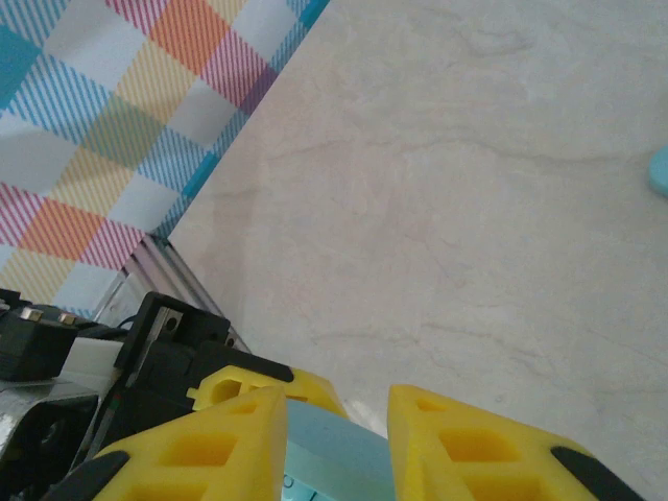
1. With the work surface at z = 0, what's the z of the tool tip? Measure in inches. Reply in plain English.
The tips are 12.3 inches up.
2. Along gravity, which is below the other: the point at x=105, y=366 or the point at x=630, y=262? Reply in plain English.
It's the point at x=630, y=262.
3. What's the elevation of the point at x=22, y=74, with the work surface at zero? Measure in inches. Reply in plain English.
It's 9.9 inches up.
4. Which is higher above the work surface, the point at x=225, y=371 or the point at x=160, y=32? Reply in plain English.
The point at x=225, y=371 is higher.
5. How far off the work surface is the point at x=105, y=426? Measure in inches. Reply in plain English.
It's 11.7 inches up.
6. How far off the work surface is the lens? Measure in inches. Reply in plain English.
It's 15.7 inches up.
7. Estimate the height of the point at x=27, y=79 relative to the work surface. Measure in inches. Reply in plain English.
Its height is 9.7 inches.
